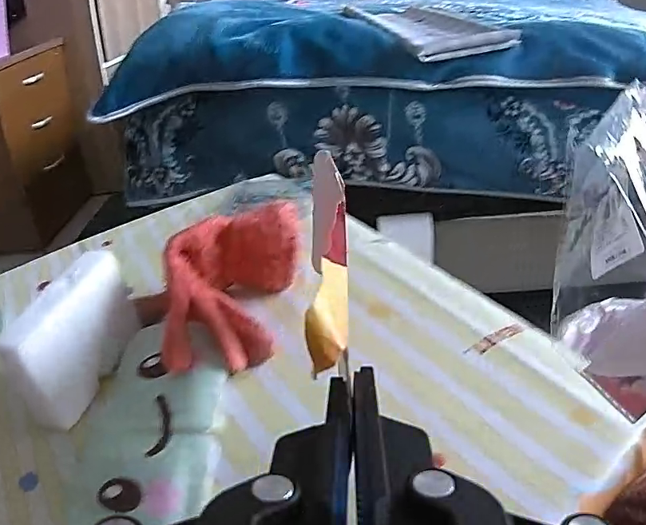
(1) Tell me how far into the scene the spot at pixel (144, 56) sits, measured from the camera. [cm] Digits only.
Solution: 55.5
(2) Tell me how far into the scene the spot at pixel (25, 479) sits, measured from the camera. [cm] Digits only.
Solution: 22.9
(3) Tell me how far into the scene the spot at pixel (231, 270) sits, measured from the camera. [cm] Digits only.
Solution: 34.2
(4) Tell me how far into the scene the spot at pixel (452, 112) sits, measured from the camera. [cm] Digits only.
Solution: 60.5
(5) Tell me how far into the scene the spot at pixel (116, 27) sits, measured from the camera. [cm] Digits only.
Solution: 148.7
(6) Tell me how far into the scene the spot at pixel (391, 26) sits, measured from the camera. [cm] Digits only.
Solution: 62.8
